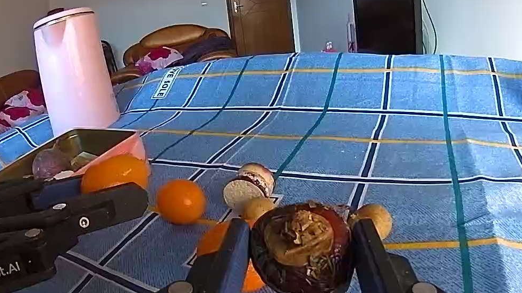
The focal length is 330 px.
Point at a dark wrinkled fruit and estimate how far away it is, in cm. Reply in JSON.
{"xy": [302, 255], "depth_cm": 10.0}
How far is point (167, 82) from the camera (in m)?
0.562
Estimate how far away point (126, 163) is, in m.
0.157
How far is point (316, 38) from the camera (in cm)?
376.3
